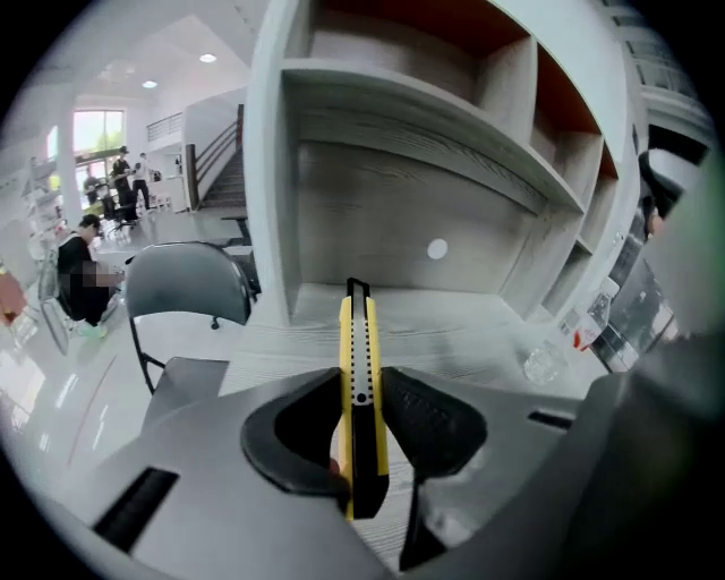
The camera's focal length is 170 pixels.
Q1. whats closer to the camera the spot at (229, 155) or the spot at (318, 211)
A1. Pretty sure it's the spot at (318, 211).

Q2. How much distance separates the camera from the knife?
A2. Its depth is about 9.7 cm.

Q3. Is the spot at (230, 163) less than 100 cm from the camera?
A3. nope

